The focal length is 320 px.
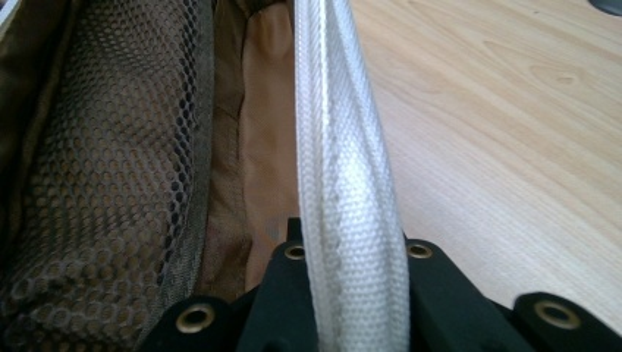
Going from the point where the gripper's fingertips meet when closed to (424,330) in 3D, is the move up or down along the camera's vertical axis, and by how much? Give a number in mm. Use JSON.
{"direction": "down", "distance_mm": 20}

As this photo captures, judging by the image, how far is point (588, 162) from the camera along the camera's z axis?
197 millimetres

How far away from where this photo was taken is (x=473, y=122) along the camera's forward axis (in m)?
0.219

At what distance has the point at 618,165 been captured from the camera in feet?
0.634

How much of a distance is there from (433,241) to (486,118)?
0.097 meters

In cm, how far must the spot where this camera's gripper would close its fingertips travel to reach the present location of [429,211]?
11.0

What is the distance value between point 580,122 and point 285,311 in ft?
0.796

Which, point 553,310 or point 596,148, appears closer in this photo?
point 553,310

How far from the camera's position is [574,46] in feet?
0.760

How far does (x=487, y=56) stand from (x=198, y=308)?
0.264 metres

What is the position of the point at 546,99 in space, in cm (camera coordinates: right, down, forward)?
(16.4, -5.4, 21.8)

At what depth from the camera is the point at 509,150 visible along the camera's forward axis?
207 mm

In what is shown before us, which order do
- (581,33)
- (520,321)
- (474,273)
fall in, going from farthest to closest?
(581,33) → (474,273) → (520,321)

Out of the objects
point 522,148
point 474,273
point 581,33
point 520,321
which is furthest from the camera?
point 581,33

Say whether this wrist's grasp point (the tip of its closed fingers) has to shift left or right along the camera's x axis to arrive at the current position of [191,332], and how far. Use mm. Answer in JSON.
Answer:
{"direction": "left", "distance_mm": 30}

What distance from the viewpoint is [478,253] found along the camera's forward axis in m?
0.185

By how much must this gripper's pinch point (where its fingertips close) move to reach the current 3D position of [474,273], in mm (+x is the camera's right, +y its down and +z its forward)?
(86, 47, 69)

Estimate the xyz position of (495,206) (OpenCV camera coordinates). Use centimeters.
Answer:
(11.4, 1.8, 19.5)

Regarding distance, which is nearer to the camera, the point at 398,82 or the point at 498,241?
the point at 498,241

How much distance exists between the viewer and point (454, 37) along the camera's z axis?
0.252m

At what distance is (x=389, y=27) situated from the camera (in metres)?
0.267

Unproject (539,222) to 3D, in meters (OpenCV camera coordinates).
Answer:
(0.136, 0.027, 0.187)

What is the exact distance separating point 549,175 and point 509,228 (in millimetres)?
45

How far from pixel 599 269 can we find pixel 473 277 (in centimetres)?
6.6

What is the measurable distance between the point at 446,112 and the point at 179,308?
217mm

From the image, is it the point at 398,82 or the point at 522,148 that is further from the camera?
the point at 398,82

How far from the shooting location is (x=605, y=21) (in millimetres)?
236
